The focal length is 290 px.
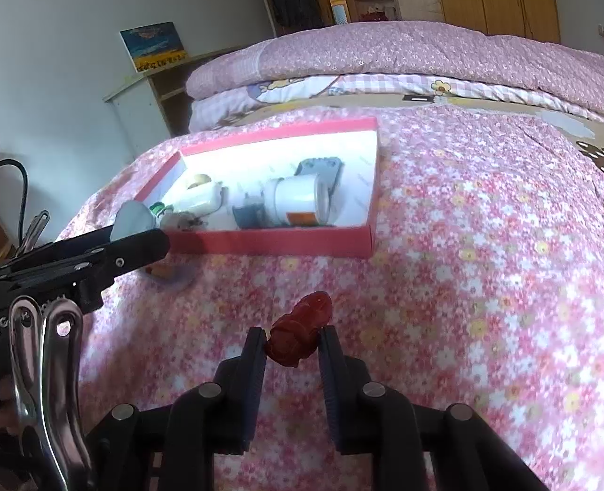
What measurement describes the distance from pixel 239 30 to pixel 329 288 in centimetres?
293.3

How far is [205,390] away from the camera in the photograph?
0.072 meters

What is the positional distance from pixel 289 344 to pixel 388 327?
0.279 feet

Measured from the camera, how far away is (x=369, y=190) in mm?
252

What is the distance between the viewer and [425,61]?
54.5 cm

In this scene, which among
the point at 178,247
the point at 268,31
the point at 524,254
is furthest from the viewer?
the point at 268,31

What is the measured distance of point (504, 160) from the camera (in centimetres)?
28.3

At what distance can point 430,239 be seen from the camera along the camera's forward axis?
0.205 m

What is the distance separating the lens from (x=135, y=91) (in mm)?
1142

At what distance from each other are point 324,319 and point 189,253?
17.7cm

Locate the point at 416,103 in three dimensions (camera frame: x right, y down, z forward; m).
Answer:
(0.251, -0.314, 0.549)

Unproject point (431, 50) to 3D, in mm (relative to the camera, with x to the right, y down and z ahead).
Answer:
(313, -476, 532)

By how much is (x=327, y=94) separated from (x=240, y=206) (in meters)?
0.617

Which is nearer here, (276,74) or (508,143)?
(508,143)

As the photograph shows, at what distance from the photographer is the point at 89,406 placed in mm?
165

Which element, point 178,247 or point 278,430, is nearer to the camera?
point 278,430

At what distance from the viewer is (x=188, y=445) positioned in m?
0.051

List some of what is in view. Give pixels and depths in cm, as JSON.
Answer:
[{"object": "tray", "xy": [294, 241], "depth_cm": 20.7}]
